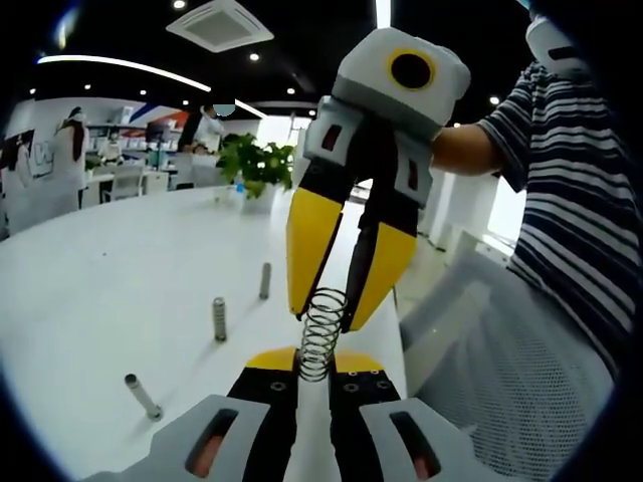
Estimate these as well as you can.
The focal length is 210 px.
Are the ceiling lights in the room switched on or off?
Switched on
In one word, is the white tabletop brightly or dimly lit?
Brightly
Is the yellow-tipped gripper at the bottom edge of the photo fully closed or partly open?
Partly open
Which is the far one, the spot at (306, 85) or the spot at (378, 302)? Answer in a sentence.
Out of the spot at (306, 85) and the spot at (378, 302), the one further from the camera is the spot at (306, 85).
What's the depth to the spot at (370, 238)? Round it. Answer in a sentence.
Looking through the camera, the spot at (370, 238) is about 0.1 m away.
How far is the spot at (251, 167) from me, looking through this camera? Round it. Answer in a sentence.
The distance from the camera to the spot at (251, 167) is 0.8 m.
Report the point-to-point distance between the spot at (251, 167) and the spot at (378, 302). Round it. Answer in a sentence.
The actual distance between the spot at (251, 167) and the spot at (378, 302) is close to 0.9 m.
